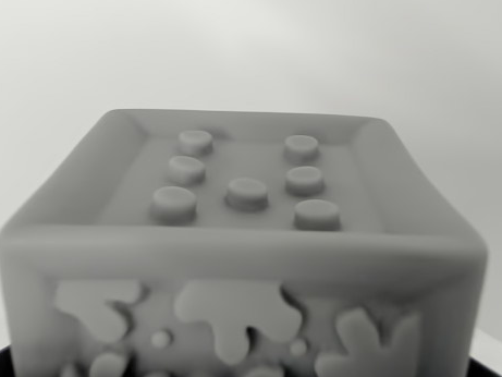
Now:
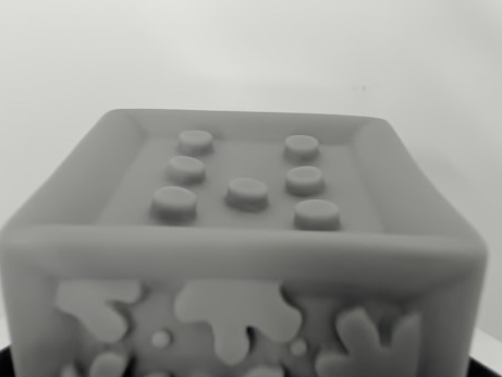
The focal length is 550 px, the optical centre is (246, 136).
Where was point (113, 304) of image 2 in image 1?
moved
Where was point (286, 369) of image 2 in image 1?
moved
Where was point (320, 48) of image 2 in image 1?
[341, 98]
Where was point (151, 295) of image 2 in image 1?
moved
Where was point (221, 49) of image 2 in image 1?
[280, 109]
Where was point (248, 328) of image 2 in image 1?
moved
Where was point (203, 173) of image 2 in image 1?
moved
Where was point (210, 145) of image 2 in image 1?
moved
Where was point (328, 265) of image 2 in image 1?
moved
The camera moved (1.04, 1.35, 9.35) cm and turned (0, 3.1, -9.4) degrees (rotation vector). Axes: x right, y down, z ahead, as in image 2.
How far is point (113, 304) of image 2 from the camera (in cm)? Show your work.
In image 1: it moved, so can't triangulate
Depth ≈ 7.1 cm
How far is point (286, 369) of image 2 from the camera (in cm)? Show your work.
In image 1: it moved, so can't triangulate
Depth ≈ 7.5 cm
